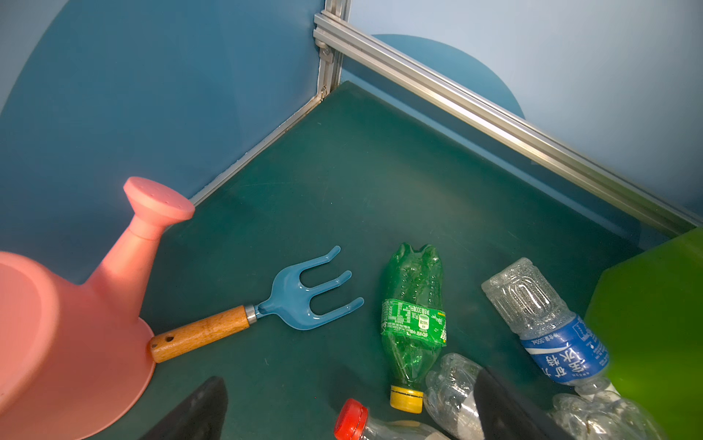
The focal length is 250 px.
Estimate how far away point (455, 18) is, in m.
0.356
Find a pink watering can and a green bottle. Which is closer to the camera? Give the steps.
Pink watering can: pixel (77, 362), depth ≈ 14.1 cm
Green bottle: pixel (413, 321), depth ≈ 24.8 cm
Comparison: 14.1 < 24.8
Closer to the camera: pink watering can
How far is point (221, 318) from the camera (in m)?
0.231
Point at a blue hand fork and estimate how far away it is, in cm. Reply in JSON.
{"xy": [286, 303], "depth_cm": 26.0}
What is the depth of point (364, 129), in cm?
42.4
